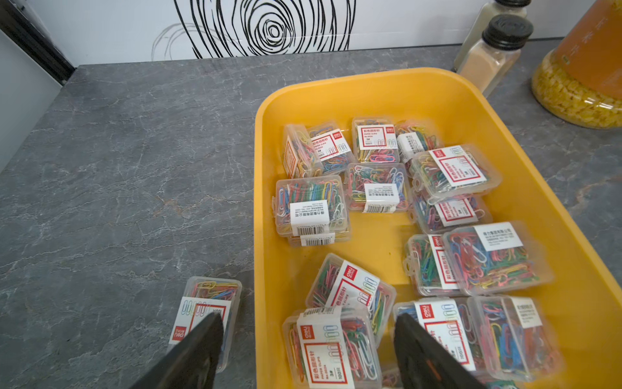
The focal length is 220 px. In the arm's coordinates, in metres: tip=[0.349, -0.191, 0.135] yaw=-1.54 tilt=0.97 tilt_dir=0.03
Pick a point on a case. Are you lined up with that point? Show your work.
Case: pixel (331, 346)
Spot straight below the gripper: (310, 321)
Gap right in the image: about 0.017 m
Gap up in the image: about -0.016 m
Image right, in the arm's axes = (cos(yaw), sin(yaw)) = (cos(-1.54), sin(-1.54)) = (0.031, -1.000)
Image up, in the arm's axes = (-sin(yaw), cos(yaw)) = (1.000, 0.031)
Move = gap right * image right + gap up * image up = 0.017 * (0.031, -1.000) + (-0.016) * (1.000, 0.031) = (-0.015, -0.017) m
Goal = tip + move = (0.349, -0.191) + (-0.015, -0.017) = (0.334, -0.208) m
Distance to move = sqrt((-0.015)^2 + (-0.017)^2) = 0.023 m
Lined up (within 0.02 m)? 0.023 >= 0.02, so no
